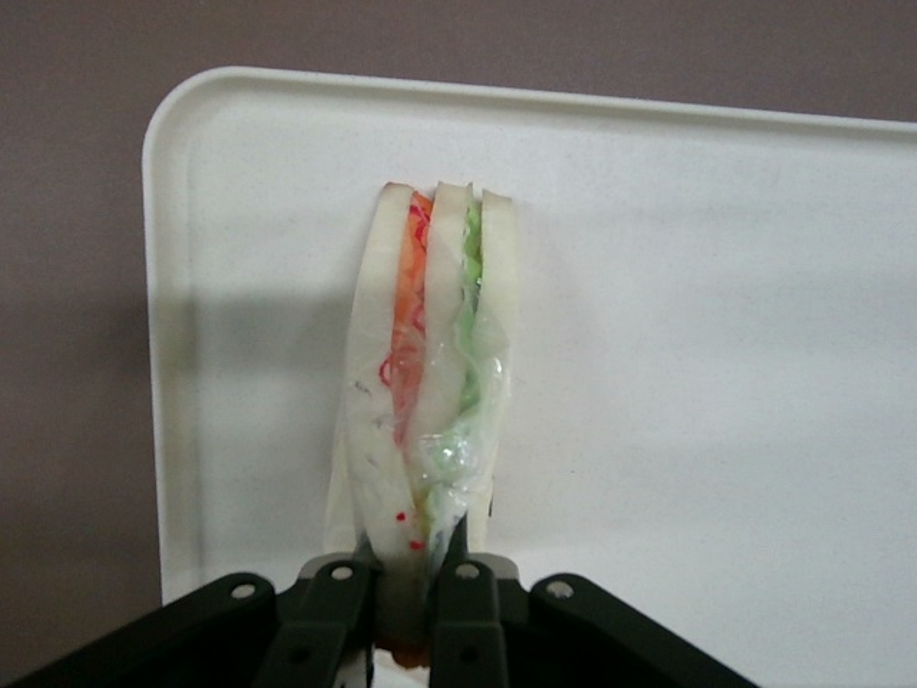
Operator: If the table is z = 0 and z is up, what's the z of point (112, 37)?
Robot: 0.0 centimeters
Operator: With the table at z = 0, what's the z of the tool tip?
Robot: 6.4 centimeters
